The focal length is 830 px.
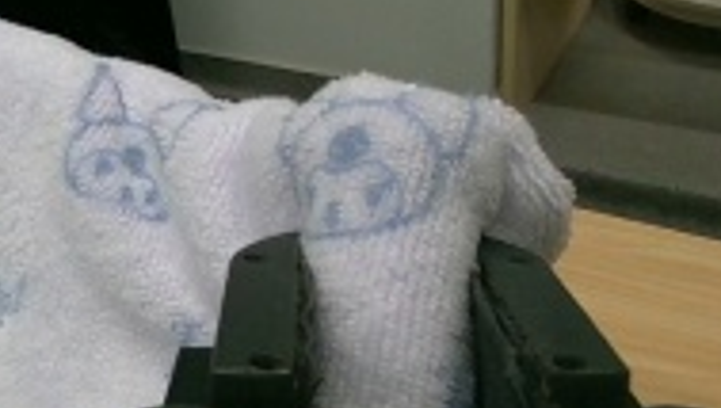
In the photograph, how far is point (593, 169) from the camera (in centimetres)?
151.0

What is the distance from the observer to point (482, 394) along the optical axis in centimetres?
8.8

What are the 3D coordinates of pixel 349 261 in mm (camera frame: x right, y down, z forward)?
(-1, 6, 93)

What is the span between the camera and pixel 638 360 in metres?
0.42

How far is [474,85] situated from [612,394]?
154.2 centimetres

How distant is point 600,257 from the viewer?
485 millimetres

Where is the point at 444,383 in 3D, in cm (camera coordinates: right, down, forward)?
(0.9, 1.9, 8.9)

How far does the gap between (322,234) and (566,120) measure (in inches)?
63.43

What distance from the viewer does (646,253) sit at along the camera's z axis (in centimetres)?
48.4

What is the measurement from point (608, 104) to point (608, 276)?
4.181 feet

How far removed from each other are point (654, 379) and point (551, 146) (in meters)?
1.20

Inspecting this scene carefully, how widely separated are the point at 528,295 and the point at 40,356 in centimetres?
7.0

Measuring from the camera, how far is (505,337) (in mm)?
83

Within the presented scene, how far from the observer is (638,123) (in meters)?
1.61

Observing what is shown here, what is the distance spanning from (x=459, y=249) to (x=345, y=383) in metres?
0.02

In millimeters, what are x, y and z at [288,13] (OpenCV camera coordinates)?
(-142, -366, 1618)

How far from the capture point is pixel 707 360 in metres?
0.42

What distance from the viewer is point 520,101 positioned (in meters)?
1.63
